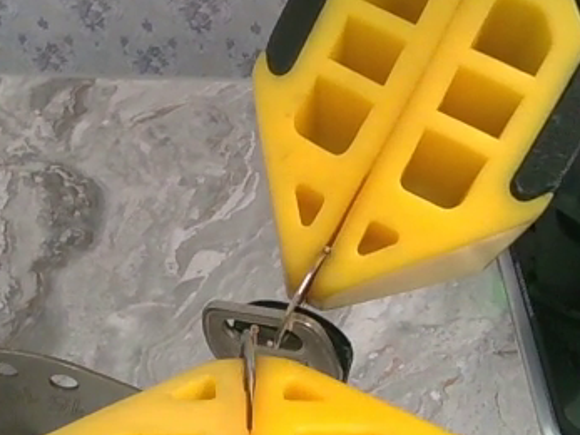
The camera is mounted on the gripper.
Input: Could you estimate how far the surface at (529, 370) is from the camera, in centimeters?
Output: 40.7 cm
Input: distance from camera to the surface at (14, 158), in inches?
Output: 21.0 in
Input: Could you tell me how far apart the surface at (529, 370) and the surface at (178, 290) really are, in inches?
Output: 8.7 in
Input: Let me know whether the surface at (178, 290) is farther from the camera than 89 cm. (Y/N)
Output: N
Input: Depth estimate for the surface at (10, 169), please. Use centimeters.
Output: 52.1 cm
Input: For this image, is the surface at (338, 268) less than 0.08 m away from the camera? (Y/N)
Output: N
